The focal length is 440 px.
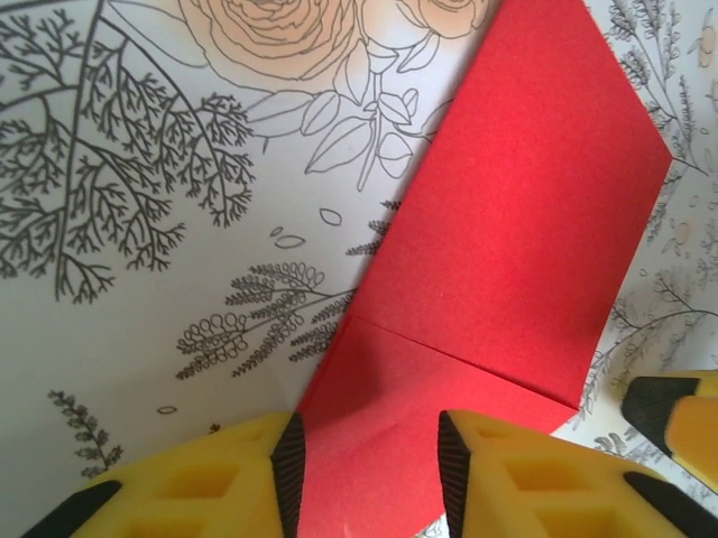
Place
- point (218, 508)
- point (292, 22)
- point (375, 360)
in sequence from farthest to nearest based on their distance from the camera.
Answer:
point (375, 360), point (292, 22), point (218, 508)

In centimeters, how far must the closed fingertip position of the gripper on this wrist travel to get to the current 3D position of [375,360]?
1.6

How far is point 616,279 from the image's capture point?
0.496ft

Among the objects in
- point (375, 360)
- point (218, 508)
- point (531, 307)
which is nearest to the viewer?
point (218, 508)

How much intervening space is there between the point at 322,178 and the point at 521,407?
0.10 m

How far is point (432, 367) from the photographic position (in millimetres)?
112

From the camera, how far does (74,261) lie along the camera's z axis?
0.07 m

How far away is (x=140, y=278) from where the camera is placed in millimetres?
76

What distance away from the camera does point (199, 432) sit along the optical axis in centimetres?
8.6

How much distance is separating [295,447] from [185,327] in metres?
0.03

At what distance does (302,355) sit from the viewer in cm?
9.4

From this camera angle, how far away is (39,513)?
7.4cm

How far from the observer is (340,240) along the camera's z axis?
94 mm

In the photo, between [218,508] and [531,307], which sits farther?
[531,307]

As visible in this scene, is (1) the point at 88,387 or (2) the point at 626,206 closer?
(1) the point at 88,387

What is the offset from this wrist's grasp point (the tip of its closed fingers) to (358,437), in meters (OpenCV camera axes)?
(-0.003, 0.006, 0.011)

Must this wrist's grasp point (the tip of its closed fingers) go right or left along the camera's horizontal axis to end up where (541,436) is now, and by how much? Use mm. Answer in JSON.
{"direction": "right", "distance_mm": 29}

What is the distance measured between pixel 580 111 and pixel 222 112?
10.2 cm

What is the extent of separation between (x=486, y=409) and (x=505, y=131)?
0.255 feet

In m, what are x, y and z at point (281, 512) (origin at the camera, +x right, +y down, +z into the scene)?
(-0.015, 0.043, 0.077)

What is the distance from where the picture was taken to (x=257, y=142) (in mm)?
82

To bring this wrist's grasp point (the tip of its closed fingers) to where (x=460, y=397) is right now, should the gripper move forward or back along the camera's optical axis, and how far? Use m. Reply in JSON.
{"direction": "forward", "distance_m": 0.026}

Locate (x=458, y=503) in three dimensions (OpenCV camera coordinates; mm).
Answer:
(18, 45, 83)

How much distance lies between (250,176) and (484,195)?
0.196 ft

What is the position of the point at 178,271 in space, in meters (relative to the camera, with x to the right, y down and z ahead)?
(-0.033, 0.000, 0.078)

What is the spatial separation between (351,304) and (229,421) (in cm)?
3.5

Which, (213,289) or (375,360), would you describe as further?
(375,360)
